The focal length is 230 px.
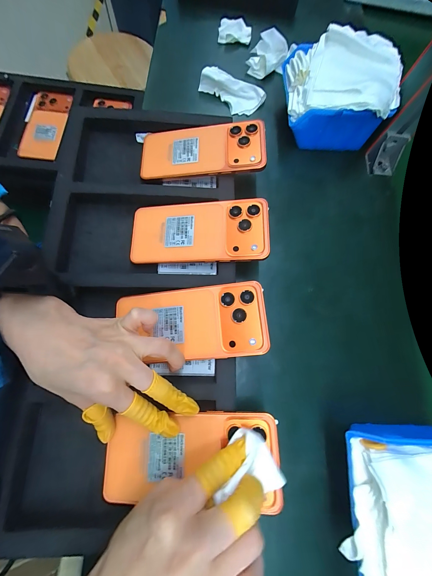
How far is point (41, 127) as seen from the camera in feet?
1.430

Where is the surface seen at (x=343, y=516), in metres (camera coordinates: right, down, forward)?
(0.129, 0.230, 0.233)

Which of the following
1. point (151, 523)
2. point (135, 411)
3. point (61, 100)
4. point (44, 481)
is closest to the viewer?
point (151, 523)

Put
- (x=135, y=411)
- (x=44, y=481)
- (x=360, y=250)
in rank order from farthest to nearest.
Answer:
(x=360, y=250)
(x=44, y=481)
(x=135, y=411)

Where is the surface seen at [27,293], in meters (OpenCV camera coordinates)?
(-0.160, 0.004, 0.196)

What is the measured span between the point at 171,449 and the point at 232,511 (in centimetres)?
9.0

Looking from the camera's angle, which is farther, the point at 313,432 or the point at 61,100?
the point at 61,100

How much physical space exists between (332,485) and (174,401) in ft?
0.633

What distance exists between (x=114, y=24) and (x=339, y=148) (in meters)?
1.552

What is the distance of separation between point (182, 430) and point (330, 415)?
0.539 ft

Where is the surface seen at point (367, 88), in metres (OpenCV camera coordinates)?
(0.184, -0.241, 0.279)

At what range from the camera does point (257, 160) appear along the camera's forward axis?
0.932 ft

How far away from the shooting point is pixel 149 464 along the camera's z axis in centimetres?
21.6

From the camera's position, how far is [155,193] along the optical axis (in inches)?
11.43

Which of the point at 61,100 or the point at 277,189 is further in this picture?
the point at 61,100

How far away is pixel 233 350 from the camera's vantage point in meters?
0.233

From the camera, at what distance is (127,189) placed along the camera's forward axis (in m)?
0.290

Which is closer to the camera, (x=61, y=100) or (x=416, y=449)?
(x=416, y=449)

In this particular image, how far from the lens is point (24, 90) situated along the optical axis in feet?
1.479

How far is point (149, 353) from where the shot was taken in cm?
20.2

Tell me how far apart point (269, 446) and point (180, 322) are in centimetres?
14.1

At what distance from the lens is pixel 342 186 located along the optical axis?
344 mm

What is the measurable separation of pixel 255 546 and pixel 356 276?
29.6 centimetres
